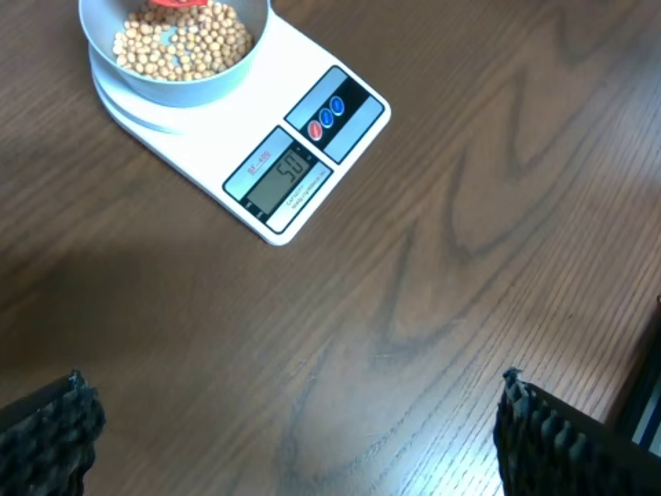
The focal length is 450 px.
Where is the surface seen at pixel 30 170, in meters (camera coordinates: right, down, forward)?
(-0.223, -0.058, 0.316)

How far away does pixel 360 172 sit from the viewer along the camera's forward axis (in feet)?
1.19

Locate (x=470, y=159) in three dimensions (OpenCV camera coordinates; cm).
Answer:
(11.7, -7.5, 38.6)

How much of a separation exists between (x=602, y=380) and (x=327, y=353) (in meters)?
0.21

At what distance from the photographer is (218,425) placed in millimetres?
293

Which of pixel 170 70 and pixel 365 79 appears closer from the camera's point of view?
pixel 170 70

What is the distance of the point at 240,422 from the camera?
29.6 cm

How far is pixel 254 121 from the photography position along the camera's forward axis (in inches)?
13.13

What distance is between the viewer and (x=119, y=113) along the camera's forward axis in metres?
0.32

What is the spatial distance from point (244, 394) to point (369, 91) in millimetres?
253

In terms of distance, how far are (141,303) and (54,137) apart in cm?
14.8

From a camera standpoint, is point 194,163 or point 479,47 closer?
point 194,163

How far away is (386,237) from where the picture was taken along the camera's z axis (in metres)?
0.35

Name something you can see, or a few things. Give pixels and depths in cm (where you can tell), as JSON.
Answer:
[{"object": "white scale", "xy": [287, 126], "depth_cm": 34.0}, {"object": "pale bowl", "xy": [121, 66]}]

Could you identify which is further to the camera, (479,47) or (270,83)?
(479,47)

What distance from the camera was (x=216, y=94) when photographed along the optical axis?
0.989ft

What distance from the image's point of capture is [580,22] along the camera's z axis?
454 millimetres

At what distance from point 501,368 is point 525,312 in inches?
1.93
